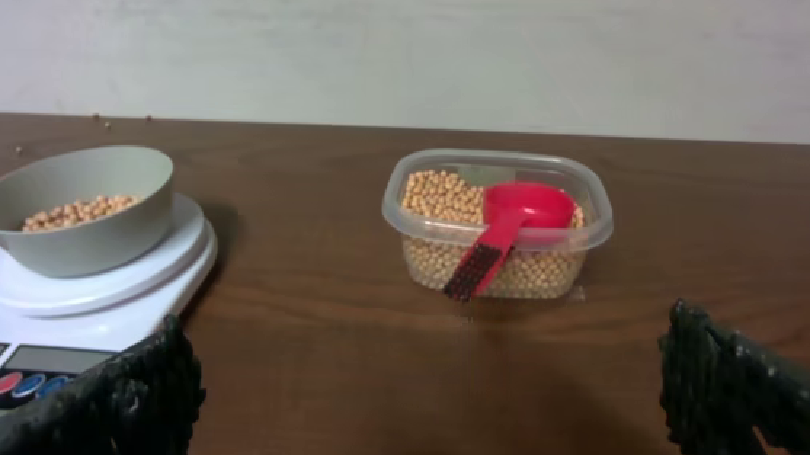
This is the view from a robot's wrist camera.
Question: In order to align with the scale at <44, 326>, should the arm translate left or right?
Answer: left

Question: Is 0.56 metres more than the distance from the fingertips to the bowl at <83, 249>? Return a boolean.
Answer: true

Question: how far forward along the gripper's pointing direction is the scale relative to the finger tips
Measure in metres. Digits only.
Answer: 0.158

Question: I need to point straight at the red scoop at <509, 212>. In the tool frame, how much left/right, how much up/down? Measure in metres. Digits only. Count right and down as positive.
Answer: 0.057, 0.067

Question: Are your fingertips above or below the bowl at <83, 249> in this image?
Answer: below

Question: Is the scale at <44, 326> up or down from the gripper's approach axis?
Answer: down

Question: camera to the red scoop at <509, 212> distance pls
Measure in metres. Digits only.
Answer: 0.306

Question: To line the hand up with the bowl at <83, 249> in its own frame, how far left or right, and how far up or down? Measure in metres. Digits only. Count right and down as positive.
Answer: -0.208, 0.079

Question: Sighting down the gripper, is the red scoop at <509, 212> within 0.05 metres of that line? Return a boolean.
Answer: false

